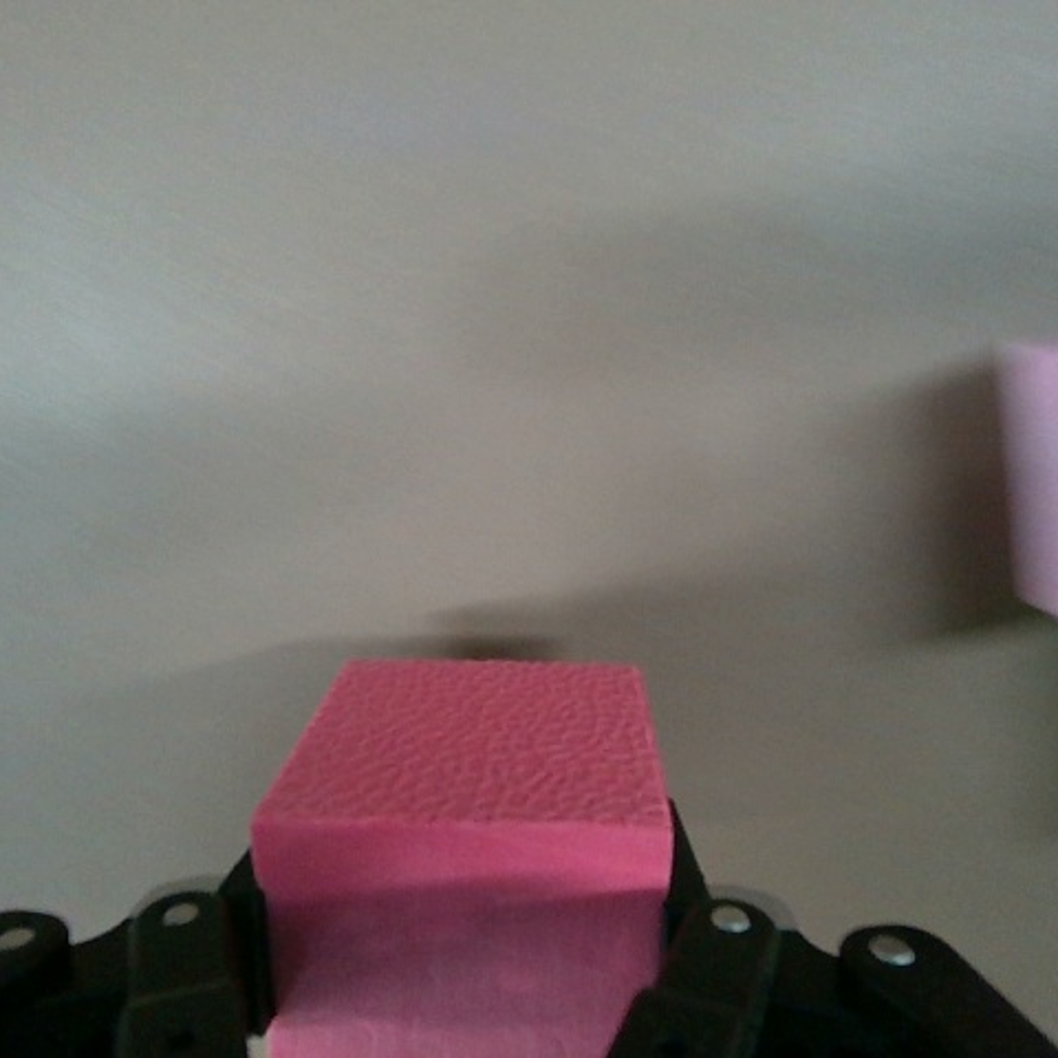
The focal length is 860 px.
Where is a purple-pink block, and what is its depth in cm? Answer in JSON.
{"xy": [466, 836], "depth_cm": 11.7}
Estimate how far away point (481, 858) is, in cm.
11.8
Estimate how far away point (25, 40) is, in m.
0.169
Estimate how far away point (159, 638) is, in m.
0.204
